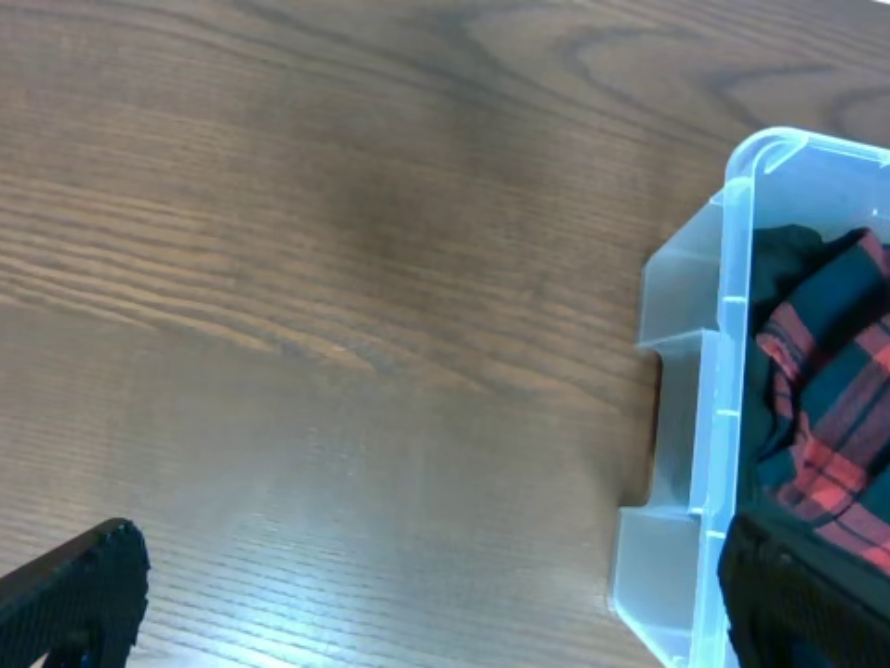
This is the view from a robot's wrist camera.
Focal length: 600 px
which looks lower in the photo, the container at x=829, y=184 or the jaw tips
the jaw tips
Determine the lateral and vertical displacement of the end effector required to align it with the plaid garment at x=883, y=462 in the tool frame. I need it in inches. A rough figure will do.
right 9in and down 4in
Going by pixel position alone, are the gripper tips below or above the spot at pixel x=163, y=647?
above
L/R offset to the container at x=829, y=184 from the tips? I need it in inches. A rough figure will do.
right 8in
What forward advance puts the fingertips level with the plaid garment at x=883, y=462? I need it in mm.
163mm
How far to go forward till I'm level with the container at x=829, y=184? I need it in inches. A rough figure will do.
9in
